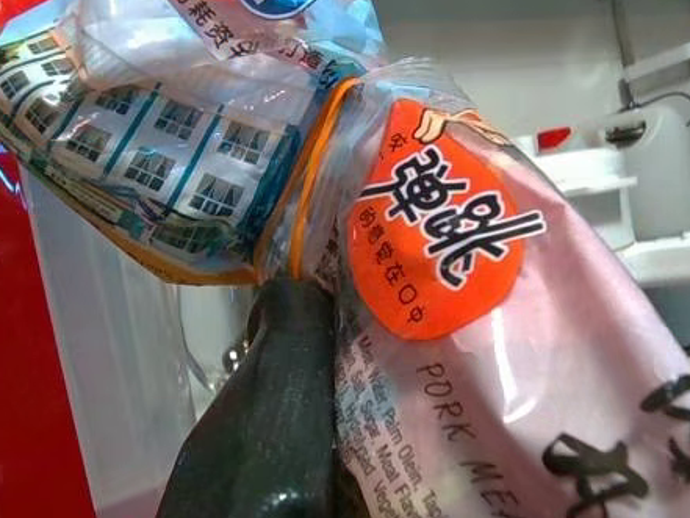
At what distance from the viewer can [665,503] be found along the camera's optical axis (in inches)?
2.41

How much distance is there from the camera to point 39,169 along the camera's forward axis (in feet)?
0.27

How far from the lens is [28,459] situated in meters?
0.33

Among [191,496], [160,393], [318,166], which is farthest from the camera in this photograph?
[160,393]

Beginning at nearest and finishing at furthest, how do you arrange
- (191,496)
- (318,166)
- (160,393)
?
1. (191,496)
2. (318,166)
3. (160,393)

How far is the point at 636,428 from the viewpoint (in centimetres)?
6.5

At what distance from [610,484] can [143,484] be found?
1.106 ft

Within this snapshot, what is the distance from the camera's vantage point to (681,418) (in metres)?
0.06

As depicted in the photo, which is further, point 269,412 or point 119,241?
point 119,241

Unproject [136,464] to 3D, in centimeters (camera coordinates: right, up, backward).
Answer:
(-11.4, -11.3, -35.4)

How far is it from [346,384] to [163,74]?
0.04 m

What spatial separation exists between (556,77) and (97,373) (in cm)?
67.5

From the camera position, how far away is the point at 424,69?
93mm

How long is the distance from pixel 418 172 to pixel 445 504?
0.112ft

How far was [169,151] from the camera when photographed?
82 mm

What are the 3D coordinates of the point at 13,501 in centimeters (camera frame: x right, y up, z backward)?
(-16.5, -12.1, -32.2)

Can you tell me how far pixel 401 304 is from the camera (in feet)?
0.21

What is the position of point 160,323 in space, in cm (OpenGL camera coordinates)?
(-11.3, -3.9, -39.2)

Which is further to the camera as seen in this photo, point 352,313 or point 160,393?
point 160,393

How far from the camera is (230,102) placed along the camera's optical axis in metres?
0.08

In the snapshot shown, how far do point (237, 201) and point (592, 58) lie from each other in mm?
850

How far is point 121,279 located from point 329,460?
327mm

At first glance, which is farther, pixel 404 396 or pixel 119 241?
pixel 119 241
